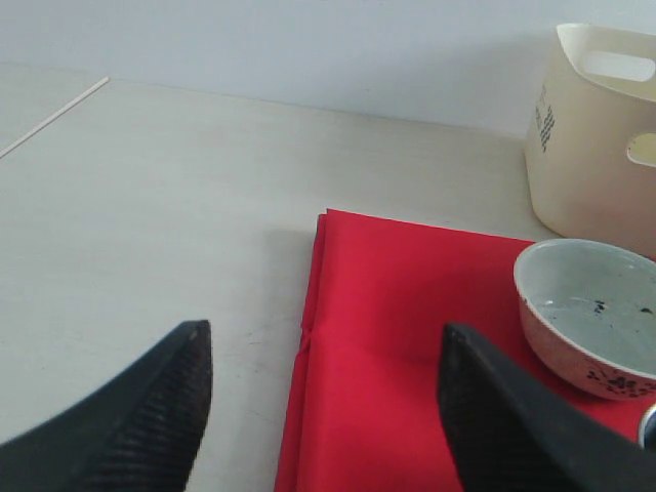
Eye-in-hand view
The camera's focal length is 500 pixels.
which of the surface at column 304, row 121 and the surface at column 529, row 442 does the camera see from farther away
The surface at column 304, row 121
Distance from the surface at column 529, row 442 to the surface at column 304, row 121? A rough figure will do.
~59 cm
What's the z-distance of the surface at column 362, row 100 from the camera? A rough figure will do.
~66 cm
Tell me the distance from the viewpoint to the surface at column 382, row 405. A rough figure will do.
~29 cm
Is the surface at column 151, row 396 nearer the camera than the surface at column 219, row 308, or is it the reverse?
The surface at column 151, row 396
